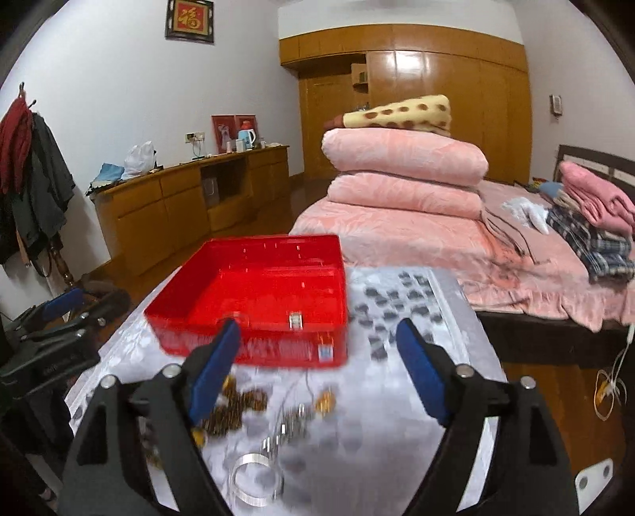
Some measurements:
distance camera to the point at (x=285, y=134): 130.7 in
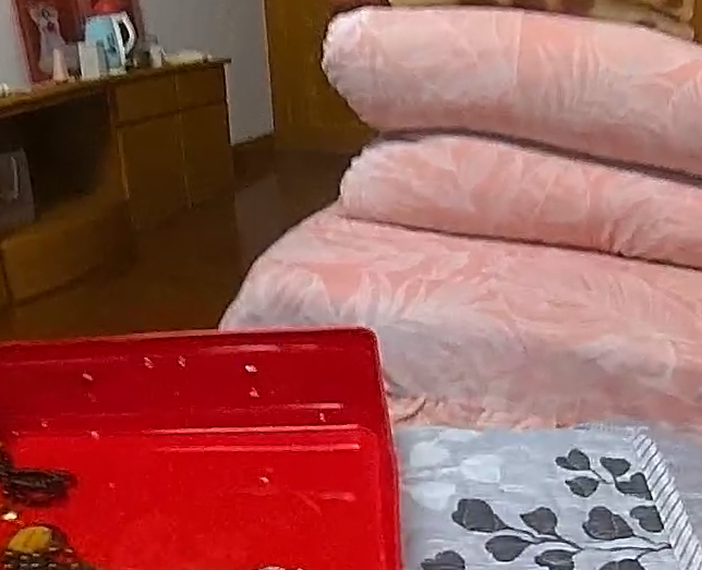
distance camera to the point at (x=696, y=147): 29.8 in
